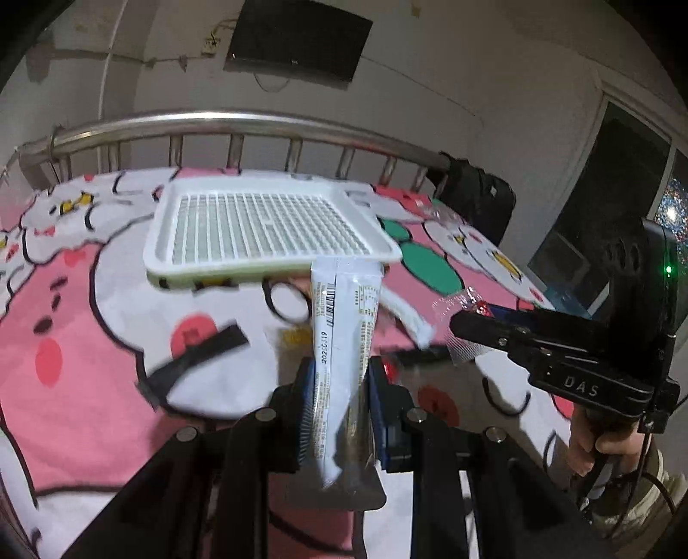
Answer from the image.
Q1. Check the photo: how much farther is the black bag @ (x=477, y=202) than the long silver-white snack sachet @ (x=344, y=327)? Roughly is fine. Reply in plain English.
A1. 72 cm more distance.

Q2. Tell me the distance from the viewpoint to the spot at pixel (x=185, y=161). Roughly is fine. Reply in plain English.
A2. I'd estimate 118 cm.

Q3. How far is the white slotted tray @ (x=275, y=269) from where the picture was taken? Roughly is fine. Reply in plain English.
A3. The white slotted tray @ (x=275, y=269) sits about 26 cm away.

